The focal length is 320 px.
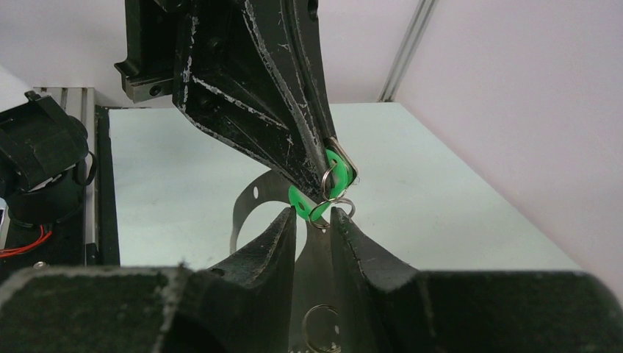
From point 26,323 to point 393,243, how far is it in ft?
1.636

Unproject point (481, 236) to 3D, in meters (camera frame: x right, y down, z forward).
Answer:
(0.298, 0.104, 0.560)

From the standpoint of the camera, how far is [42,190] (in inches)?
13.03

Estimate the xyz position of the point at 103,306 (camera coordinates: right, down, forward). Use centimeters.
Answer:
(-2.1, 1.3, 3.2)

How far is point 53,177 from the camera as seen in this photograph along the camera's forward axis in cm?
34.2

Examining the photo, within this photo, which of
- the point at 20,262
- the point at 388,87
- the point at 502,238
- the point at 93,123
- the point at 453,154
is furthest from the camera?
the point at 388,87

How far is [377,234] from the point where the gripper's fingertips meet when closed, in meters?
0.372

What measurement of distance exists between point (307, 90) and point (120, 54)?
0.600 meters

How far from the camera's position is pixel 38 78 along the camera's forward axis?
554 millimetres

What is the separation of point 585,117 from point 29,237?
0.828 meters

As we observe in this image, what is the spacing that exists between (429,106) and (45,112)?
30.34 inches

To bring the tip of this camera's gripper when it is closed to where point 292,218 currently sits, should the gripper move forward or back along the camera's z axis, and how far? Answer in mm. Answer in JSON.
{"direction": "back", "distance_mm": 24}

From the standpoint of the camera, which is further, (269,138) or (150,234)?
(150,234)

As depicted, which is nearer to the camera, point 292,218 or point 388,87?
point 292,218

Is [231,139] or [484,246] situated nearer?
[231,139]

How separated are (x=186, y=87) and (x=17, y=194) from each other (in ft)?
1.007

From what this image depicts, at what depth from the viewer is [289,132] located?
0.453ft

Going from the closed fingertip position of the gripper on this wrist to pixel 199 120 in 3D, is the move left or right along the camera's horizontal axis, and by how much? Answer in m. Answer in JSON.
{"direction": "left", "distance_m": 0.054}

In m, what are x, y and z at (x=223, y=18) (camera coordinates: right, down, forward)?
(-0.036, -0.064, 0.127)

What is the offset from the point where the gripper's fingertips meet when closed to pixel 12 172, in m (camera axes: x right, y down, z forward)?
(-0.280, -0.022, 0.142)

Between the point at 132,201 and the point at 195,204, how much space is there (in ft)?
0.271

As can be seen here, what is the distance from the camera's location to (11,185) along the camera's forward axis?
0.986 feet

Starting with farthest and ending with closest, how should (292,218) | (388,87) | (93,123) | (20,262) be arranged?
(388,87) > (93,123) > (20,262) > (292,218)

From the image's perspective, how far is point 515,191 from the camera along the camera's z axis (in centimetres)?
65.8

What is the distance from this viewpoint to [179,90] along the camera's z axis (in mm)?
143

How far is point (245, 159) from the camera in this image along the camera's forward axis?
0.556 metres

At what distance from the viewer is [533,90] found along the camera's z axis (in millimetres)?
603
